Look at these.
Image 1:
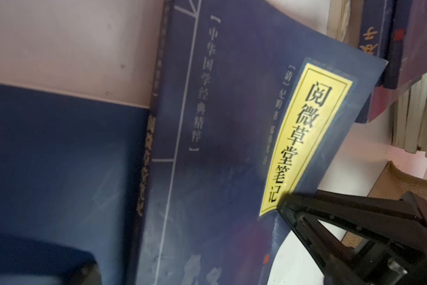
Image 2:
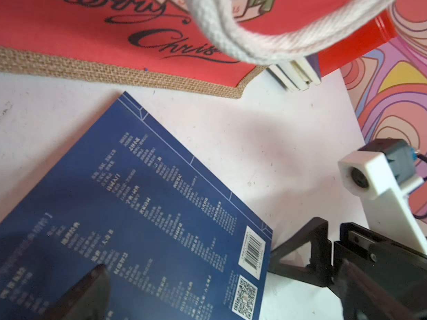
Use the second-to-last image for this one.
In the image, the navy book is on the right.
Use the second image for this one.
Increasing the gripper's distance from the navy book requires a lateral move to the right.
